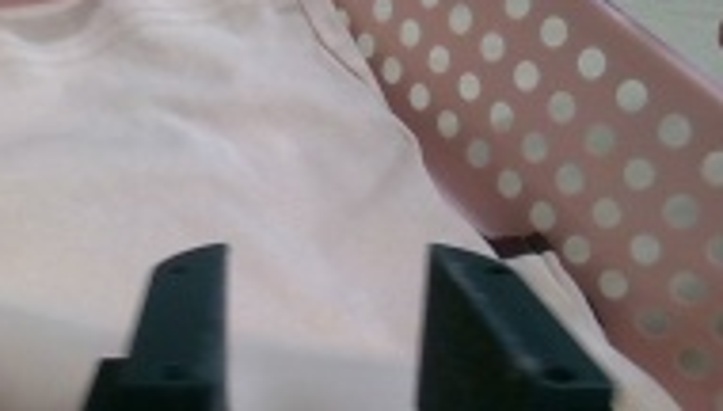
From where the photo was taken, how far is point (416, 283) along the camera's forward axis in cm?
24.4

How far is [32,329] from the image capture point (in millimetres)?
183

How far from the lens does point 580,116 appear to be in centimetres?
25.2

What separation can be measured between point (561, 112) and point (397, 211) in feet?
0.184

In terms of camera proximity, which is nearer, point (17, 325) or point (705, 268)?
point (17, 325)

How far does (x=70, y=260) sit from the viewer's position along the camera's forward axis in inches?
8.35

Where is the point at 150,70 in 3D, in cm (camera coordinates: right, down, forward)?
(-7.0, -4.4, 26.8)

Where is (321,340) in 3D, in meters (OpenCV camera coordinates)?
(-0.011, 0.036, 0.218)

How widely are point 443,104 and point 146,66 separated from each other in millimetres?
100

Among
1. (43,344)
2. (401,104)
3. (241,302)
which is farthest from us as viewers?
(401,104)

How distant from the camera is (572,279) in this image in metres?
0.263

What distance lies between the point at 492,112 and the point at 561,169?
30mm

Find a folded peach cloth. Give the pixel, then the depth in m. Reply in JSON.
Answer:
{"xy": [78, 146], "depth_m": 0.240}

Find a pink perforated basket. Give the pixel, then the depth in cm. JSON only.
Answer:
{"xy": [683, 184], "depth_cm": 23.5}

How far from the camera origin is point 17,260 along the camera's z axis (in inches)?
8.09

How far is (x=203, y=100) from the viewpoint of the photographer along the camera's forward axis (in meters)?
0.263

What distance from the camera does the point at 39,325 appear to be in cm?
18.6

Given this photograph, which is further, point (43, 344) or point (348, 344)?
point (348, 344)

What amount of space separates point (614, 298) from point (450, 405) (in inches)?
6.69
